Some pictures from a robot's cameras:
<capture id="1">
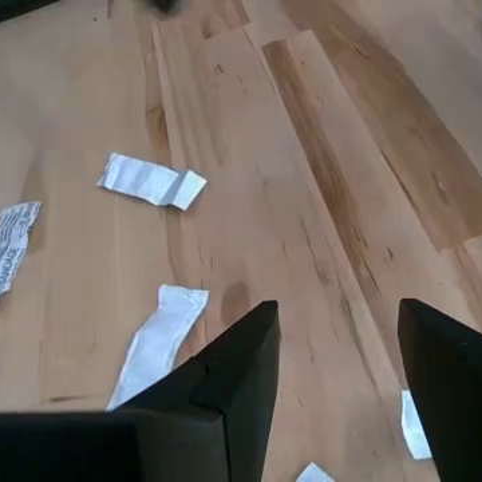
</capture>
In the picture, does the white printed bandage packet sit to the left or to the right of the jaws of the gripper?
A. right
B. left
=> B.
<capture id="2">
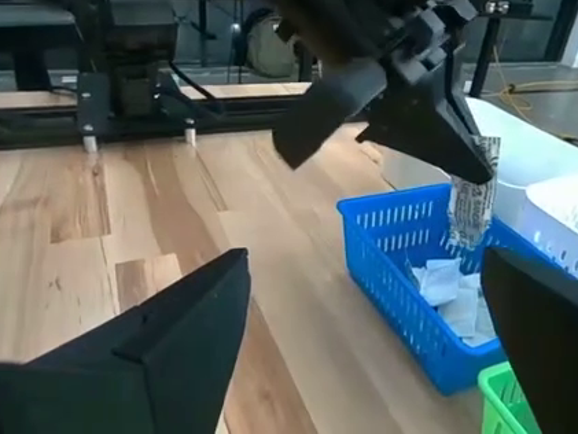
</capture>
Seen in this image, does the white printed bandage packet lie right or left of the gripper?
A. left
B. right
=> B.
